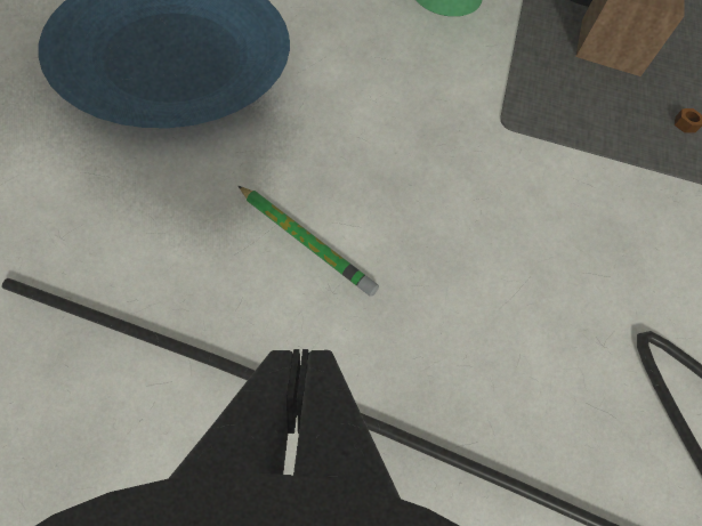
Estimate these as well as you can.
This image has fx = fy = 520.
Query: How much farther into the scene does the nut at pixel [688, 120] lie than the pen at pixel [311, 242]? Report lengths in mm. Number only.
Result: 78
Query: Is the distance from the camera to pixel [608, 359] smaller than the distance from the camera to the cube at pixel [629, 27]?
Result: Yes.
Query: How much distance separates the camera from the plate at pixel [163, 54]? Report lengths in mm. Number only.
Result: 362
